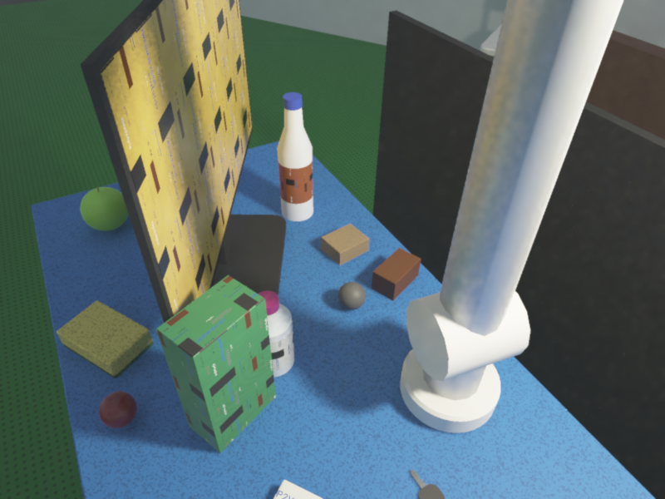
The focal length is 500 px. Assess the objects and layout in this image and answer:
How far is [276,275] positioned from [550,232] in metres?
0.50

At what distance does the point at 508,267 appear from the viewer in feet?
1.54

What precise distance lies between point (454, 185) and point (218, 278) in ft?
1.88

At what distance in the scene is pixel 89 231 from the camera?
2.977ft

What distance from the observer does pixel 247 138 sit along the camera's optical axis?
0.96 metres

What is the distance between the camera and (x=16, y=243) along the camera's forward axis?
6.053 feet

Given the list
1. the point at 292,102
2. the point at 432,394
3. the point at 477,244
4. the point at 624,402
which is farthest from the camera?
the point at 624,402

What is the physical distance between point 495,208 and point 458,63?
2.112 feet

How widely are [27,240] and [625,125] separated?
1.93 meters

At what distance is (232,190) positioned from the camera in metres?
0.82

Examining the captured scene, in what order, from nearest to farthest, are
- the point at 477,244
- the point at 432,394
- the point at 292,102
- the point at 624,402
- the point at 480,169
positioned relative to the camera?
the point at 480,169
the point at 477,244
the point at 432,394
the point at 292,102
the point at 624,402

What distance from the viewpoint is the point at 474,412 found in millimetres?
607

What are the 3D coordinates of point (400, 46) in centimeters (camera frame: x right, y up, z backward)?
(15.1, 45.0, -111.8)

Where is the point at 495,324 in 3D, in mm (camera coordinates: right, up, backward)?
(173, -80, -531)

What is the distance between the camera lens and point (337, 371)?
27.16 inches

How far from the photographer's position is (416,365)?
0.66 meters

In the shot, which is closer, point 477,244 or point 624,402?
point 477,244

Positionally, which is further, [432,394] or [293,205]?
[293,205]

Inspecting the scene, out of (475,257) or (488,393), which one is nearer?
(475,257)

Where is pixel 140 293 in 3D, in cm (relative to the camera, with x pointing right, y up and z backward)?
(-30.3, -6.9, -79.5)

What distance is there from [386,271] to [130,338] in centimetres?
38.4

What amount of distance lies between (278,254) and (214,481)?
381 millimetres

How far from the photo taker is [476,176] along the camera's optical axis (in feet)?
1.41
